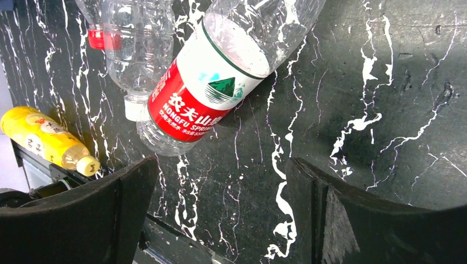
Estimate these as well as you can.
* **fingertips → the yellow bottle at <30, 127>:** 43.5 centimetres
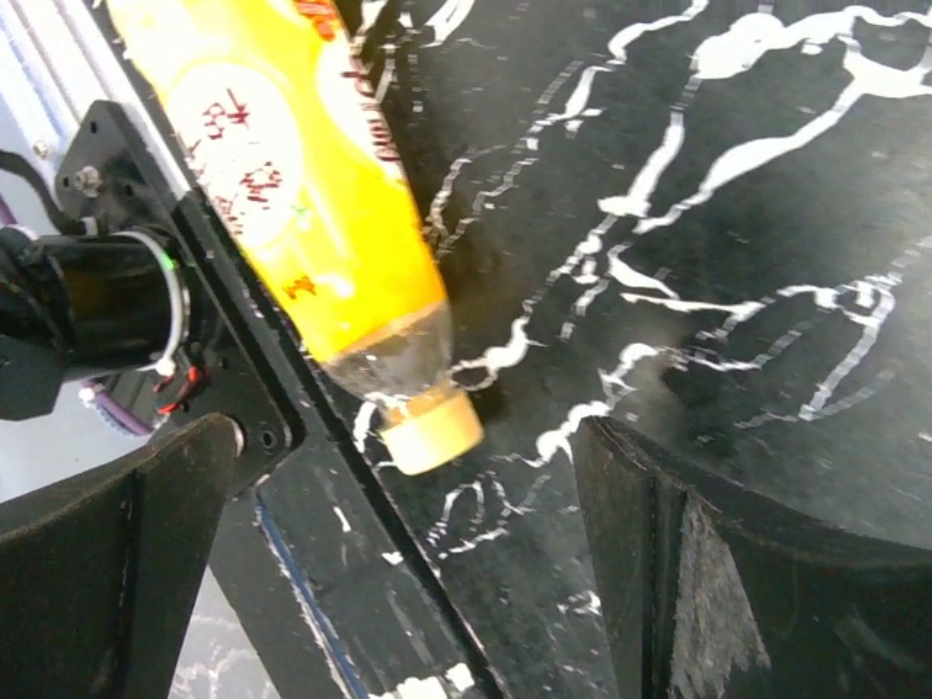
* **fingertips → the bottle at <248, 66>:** 11.1 centimetres
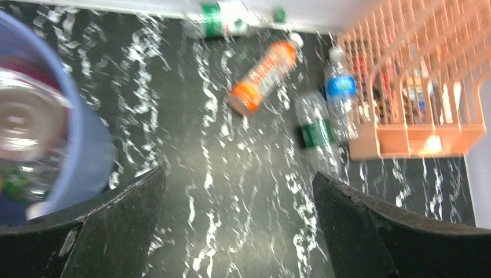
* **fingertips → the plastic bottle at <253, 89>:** 36.7 centimetres
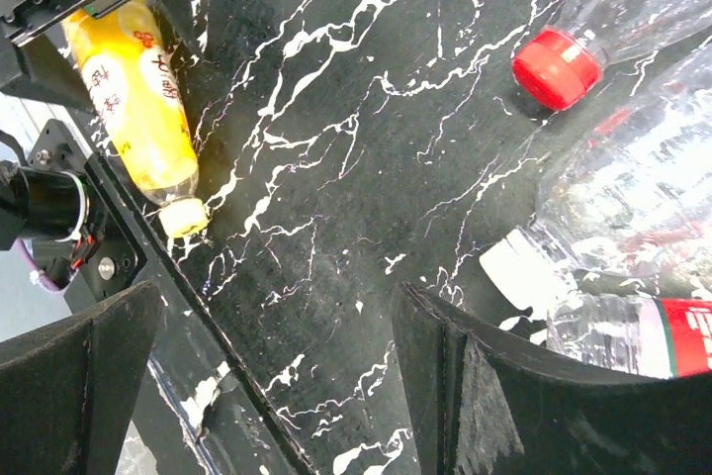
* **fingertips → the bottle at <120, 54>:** 24.1 centimetres
